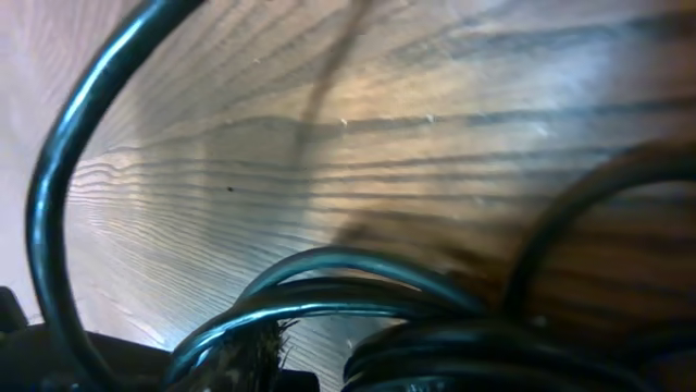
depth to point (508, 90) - 6 cm
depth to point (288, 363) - 15 cm
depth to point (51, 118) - 34 cm
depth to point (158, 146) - 18 cm
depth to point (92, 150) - 27 cm
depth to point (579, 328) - 7 cm
